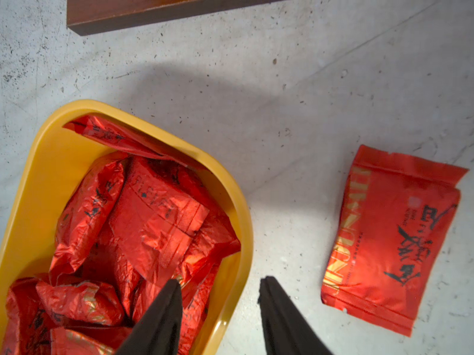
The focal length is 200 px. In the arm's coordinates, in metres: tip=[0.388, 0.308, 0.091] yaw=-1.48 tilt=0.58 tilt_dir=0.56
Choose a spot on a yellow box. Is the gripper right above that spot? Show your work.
Yellow box: pixel (62, 155)
Spot straight below the gripper: (224, 282)
Error right in the picture ≈ -0.130 m
Error up in the picture ≈ 0.066 m
Picture right, in the arm's axes = (cos(yaw), sin(yaw)) = (cos(-1.48), sin(-1.48)) = (0.091, -0.996)
Picture up, in the arm's axes = (-sin(yaw), cos(yaw)) = (0.996, 0.091)
Move = error right · picture right + error up · picture up = -0.130 · (0.091, -0.996) + 0.066 · (0.996, 0.091) = (0.054, 0.135) m
Target = tip + move = (0.388, 0.308) + (0.054, 0.135) = (0.442, 0.443) m
Distance to move = √(0.054² + 0.135²) = 0.145 m
Lined up (within 0.02 m)? 0.145 ≥ 0.02, so no
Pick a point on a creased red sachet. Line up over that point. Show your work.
Creased red sachet: pixel (92, 201)
Spot straight below the gripper: (224, 282)
Error right in the picture ≈ -0.092 m
Error up in the picture ≈ 0.036 m
Picture right, in the arm's axes = (cos(yaw), sin(yaw)) = (cos(-1.48), sin(-1.48)) = (0.091, -0.996)
Picture up, in the arm's axes = (-sin(yaw), cos(yaw)) = (0.996, 0.091)
Move = error right · picture right + error up · picture up = -0.092 · (0.091, -0.996) + 0.036 · (0.996, 0.091) = (0.027, 0.095) m
Target = tip + move = (0.388, 0.308) + (0.027, 0.095) = (0.415, 0.403) m
Distance to move = √(0.027² + 0.095²) = 0.099 m
Lined up to begin with (within 0.02 m)? 0.099 ≥ 0.02, so no
